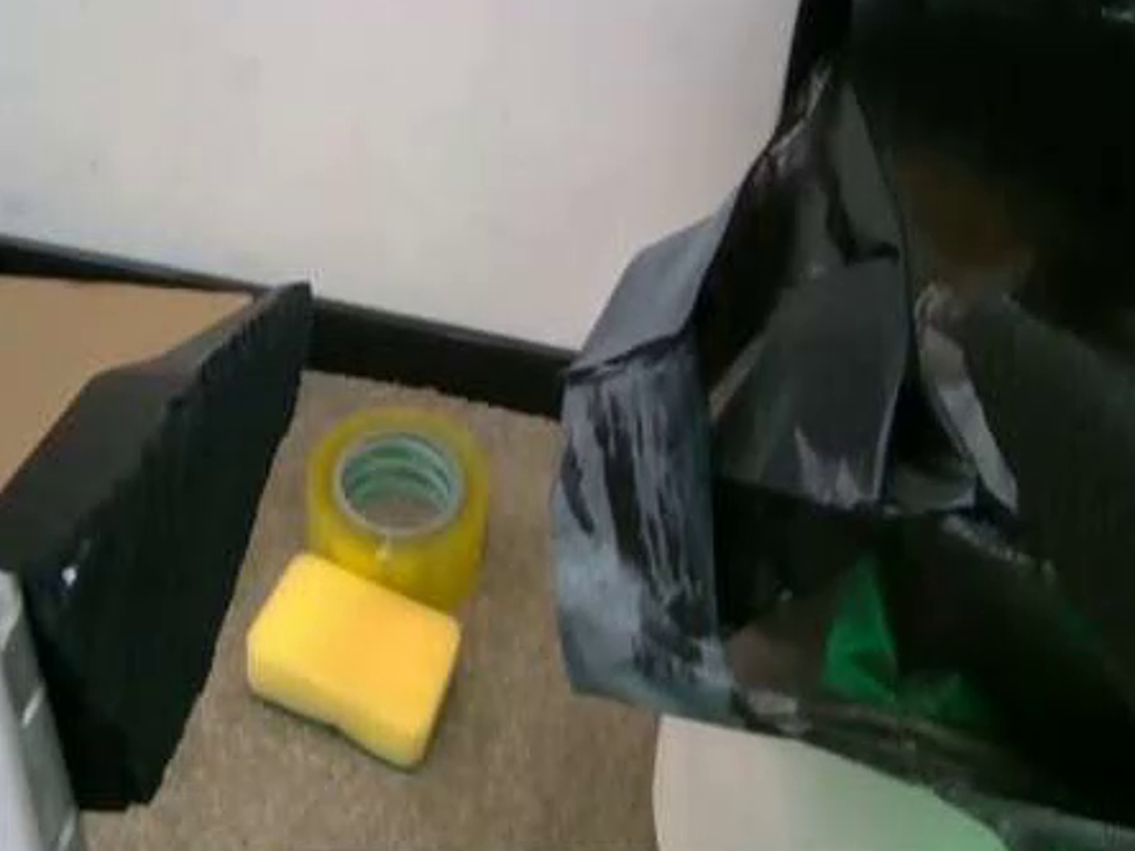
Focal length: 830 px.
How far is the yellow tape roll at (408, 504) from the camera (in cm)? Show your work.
Physical size ~ 11.8 cm
Endpoints: (307, 479), (483, 523)
Apparent size = sqrt((483 - 307)**2 + (523 - 479)**2) = 181 px
Distance = focal length * physical size / apparent size = 830 * 11.8 / 181 = 54.1 cm
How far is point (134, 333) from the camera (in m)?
0.576
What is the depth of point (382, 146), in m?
0.616
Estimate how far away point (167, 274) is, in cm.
65.8
